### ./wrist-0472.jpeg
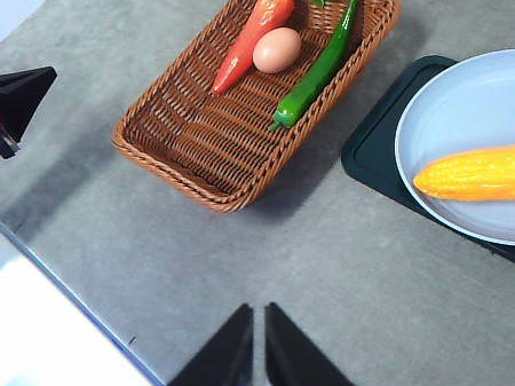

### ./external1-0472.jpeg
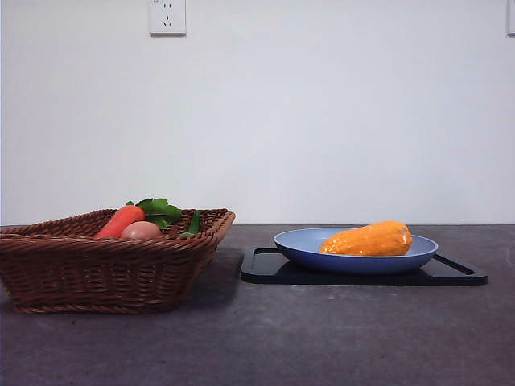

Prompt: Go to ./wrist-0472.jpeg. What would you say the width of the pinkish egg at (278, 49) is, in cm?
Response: 5.0 centimeters

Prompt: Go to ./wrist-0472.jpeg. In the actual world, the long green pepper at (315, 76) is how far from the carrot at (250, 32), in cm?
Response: 9.8 centimeters

